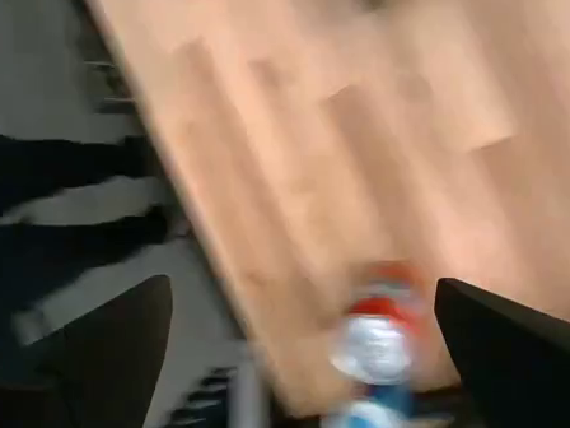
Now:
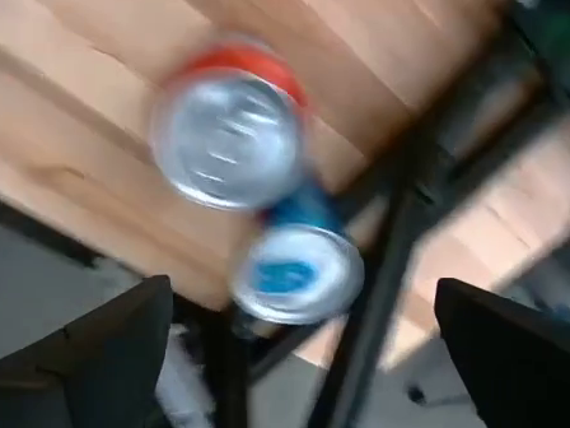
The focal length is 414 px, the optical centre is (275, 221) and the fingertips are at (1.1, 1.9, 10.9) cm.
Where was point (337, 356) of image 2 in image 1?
out of view
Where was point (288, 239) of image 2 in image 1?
[377, 409]
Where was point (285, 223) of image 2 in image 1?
[380, 401]
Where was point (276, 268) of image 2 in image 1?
[362, 419]
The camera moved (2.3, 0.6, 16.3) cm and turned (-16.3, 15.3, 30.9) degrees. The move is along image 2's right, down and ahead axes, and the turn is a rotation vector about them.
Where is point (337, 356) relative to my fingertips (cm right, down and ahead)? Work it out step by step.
In image 1: out of view, so can't triangulate
Estimated depth ~ 21.5 cm
Right of the camera = (x - centre x) * depth / focal length = (337 - 275) * 21.5 / 414 = 3.2 cm
Down from the camera = (y - centre y) * depth / focal length = (356 - 221) * 21.5 / 414 = 7.0 cm
Offset = (right, down, depth) - fingertips = (3.2, 7.0, 21.5) - (1.1, 1.9, 10.9) = (2.1, 5.1, 10.6) cm
If I closed now, would that point be between the fingertips? no
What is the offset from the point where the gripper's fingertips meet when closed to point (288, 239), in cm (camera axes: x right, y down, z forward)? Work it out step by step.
In image 1: (377, 409)
Lens distortion: small, but the shift is too small to rely on once the turn is undone
Estimated depth ~ 16.1 cm
Right of the camera = (x - centre x) * depth / focal length = (288 - 275) * 16.1 / 414 = 0.5 cm
Down from the camera = (y - centre y) * depth / focal length = (239 - 221) * 16.1 / 414 = 0.7 cm
Offset = (right, down, depth) - fingertips = (0.5, 0.7, 16.1) - (1.1, 1.9, 10.9) = (-0.6, -1.2, 5.2) cm
If I closed now, would that point be between the fingertips? no
